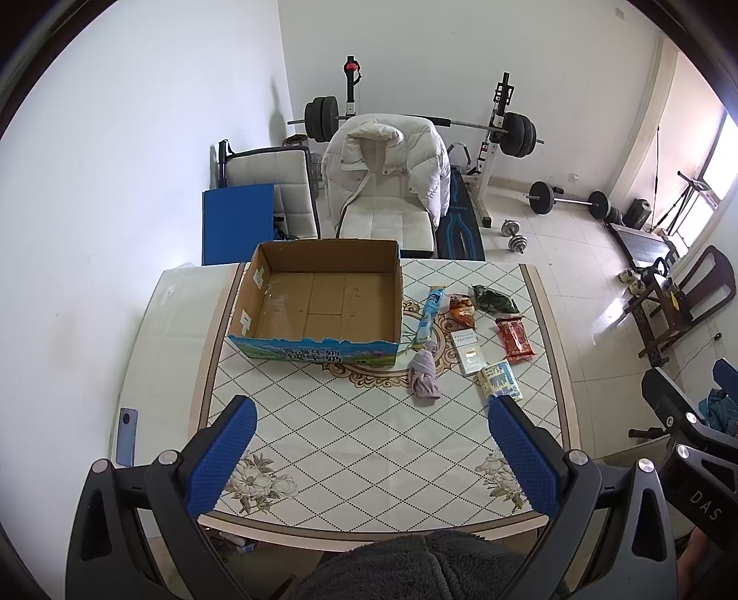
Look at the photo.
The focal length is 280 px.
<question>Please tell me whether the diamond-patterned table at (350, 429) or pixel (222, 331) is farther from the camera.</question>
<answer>Pixel (222, 331).</answer>
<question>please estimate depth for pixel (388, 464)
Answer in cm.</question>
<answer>48.3 centimeters.</answer>
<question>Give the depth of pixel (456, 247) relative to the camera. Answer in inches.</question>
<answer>63.3 inches.</answer>
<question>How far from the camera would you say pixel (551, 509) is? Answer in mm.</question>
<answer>60 millimeters.</answer>
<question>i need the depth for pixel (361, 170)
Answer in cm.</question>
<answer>121.0 centimeters.</answer>
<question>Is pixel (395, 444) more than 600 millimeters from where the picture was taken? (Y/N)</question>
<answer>N.</answer>
